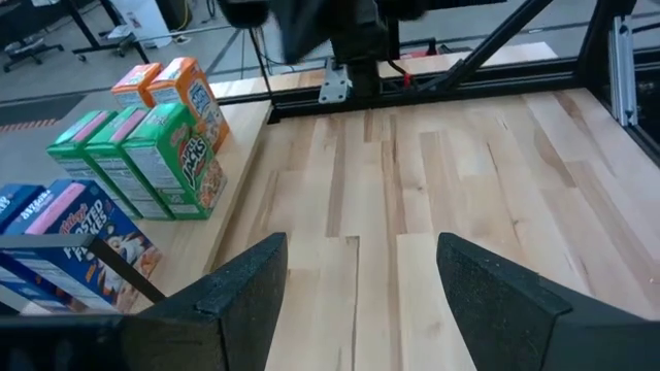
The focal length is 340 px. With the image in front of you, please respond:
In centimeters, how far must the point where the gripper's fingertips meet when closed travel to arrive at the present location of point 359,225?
31.3

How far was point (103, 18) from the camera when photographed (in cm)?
381.9

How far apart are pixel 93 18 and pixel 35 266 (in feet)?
15.823

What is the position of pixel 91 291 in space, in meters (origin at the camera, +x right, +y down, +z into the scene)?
(-0.219, 0.093, 0.299)

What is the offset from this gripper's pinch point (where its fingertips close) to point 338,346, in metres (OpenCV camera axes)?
(-0.005, 0.133, 0.211)

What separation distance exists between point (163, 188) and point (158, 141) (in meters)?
0.064

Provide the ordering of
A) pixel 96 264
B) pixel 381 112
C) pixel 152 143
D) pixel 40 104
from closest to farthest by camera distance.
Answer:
pixel 96 264
pixel 152 143
pixel 381 112
pixel 40 104

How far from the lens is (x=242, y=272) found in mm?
76

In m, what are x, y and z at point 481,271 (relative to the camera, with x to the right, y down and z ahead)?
(0.035, 0.020, 0.079)

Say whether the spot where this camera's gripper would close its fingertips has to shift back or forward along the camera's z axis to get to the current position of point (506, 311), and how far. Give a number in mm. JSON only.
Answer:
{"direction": "back", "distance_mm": 39}

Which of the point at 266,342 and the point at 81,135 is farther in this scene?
the point at 81,135

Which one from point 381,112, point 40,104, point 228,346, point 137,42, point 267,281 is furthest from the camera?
point 137,42

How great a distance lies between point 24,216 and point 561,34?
10.252 feet

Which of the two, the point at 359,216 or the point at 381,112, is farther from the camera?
the point at 381,112

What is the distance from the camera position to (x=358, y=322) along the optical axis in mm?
334

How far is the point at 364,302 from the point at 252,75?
273.1cm

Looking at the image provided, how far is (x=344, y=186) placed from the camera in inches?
18.71

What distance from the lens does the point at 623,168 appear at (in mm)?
409

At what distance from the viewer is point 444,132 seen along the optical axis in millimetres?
520

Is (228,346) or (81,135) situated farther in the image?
(81,135)

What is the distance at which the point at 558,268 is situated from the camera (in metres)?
0.335

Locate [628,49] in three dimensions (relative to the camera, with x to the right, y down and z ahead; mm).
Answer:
(414, -194, 463)

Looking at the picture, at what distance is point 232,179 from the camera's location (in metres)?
0.457

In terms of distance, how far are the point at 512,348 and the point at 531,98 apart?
1.919ft

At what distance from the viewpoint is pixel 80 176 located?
14.82 inches

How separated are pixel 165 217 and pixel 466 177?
0.391 meters

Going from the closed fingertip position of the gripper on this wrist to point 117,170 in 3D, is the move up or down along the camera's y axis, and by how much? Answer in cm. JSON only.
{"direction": "up", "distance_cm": 3.9}
